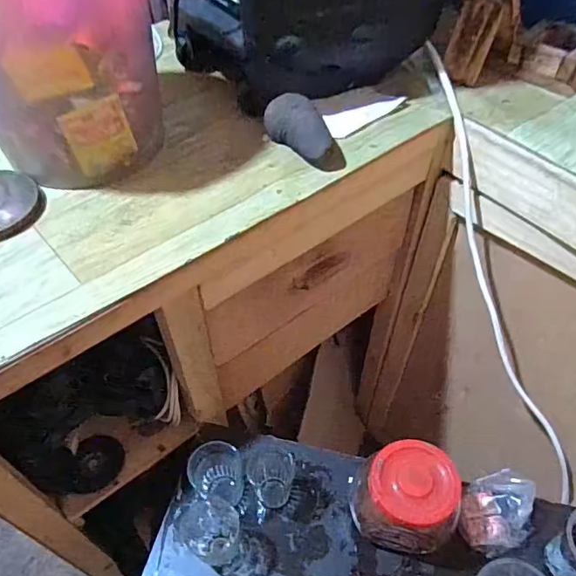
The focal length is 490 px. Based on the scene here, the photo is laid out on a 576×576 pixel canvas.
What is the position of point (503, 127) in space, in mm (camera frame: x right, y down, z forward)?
(296, -209, 744)

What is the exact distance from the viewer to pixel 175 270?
0.563 meters

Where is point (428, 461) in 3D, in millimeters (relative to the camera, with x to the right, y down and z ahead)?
(167, 208, 558)

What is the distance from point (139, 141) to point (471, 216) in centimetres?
48.1

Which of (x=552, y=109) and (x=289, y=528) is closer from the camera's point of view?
(x=289, y=528)

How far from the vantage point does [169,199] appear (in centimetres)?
64.6

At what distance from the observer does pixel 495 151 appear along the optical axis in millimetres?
740

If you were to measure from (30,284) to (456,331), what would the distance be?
2.417 feet

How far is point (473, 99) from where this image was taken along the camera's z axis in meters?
0.795

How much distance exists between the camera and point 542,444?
88.4 cm

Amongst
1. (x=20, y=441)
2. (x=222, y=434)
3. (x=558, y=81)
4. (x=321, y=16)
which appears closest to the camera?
(x=20, y=441)

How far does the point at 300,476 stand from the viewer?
2.229 ft

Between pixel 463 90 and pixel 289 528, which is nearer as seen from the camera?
pixel 289 528

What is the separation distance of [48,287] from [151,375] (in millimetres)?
219

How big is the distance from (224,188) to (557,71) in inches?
20.39

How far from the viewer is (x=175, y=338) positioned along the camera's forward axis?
0.622m

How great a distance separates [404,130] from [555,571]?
613 millimetres

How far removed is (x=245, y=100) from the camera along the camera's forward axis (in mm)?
750

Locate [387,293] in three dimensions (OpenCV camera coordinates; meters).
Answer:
(0.200, 0.022, 1.014)

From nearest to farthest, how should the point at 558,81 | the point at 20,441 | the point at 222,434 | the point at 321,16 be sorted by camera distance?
the point at 20,441
the point at 321,16
the point at 558,81
the point at 222,434

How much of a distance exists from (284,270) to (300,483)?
30.4 centimetres

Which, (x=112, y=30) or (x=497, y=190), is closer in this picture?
(x=112, y=30)

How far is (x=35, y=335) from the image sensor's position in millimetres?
489
